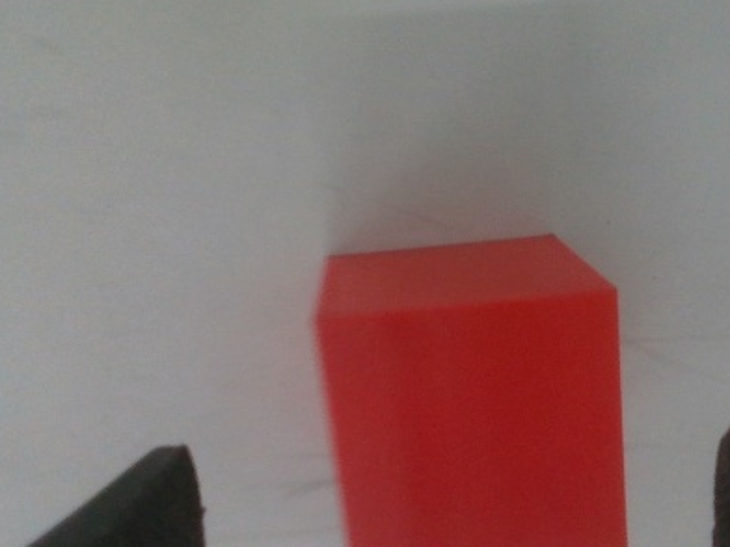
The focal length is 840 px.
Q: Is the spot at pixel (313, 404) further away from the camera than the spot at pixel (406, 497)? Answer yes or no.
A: yes
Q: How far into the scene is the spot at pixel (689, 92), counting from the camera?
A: 6.7 inches
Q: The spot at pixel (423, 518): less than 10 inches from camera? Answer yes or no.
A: yes
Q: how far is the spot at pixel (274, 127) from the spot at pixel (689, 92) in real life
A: 3.3 inches
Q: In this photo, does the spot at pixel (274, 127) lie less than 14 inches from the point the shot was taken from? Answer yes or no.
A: yes
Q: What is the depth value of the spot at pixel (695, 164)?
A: 6.8 inches
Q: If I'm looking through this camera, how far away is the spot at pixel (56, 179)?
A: 6.5 inches
